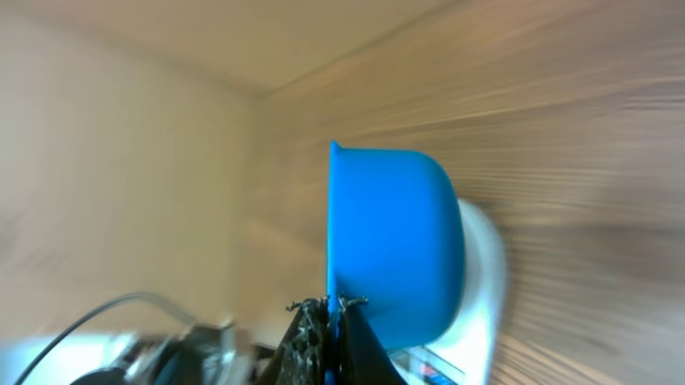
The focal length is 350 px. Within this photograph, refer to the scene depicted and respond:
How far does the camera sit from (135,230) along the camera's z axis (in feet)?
3.041

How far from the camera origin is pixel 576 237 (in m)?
0.281

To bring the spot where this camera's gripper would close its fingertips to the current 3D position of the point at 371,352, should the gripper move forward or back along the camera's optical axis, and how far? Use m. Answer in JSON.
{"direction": "back", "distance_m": 0.031}

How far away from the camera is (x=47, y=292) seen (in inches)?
33.20

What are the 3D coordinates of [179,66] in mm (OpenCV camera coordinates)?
(-427, -331, 920)

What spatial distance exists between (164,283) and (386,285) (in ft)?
3.410

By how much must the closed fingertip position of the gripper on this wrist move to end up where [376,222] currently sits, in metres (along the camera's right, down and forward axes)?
(0.012, -0.025, 0.014)

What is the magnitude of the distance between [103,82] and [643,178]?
102.8cm

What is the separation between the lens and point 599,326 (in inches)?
10.14

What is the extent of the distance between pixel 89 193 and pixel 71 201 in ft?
0.139

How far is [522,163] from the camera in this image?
1.085 feet

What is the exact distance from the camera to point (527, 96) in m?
0.338

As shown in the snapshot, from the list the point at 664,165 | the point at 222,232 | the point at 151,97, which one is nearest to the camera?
the point at 664,165

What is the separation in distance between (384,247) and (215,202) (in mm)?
998

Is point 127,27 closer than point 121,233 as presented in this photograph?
Yes

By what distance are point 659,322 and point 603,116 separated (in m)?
0.156

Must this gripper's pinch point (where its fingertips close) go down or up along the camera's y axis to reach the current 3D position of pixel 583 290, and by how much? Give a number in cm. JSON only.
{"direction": "down", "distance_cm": 4.3}

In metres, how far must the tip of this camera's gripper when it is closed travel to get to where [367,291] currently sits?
0.012

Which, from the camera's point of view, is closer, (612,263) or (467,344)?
(612,263)

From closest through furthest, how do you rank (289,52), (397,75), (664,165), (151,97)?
1. (664,165)
2. (397,75)
3. (289,52)
4. (151,97)

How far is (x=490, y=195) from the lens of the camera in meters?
0.355

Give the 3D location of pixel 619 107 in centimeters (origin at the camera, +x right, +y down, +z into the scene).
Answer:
(21.9, -6.5, 26.9)

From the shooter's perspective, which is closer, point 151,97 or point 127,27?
point 127,27

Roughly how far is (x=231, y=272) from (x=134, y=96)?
56.4cm

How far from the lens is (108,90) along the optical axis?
33.43 inches

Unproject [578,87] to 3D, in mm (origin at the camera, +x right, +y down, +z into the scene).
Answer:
(207, -90, 298)

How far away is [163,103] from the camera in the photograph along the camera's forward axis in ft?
2.998
